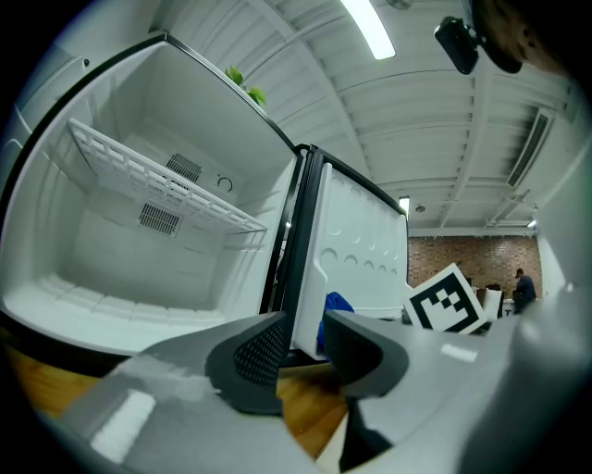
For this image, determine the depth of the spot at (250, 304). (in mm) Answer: 231
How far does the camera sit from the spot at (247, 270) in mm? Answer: 258
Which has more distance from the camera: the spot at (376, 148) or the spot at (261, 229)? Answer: spot at (376, 148)
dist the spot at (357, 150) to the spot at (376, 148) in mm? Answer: 331
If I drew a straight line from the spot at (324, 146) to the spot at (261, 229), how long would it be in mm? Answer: 2310
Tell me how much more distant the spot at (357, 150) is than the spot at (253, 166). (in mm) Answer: 1412
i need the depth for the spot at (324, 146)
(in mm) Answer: 1980
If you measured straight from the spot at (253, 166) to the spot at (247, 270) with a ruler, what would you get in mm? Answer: 287
